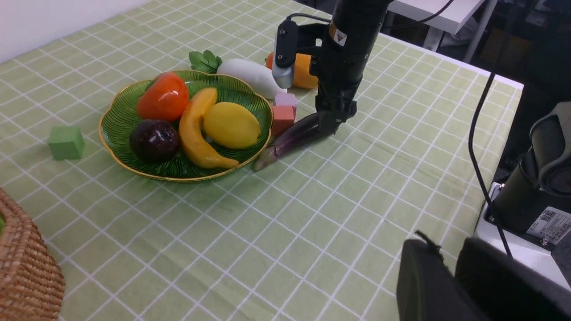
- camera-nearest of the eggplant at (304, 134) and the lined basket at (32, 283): the lined basket
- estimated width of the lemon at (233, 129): 8.3 cm
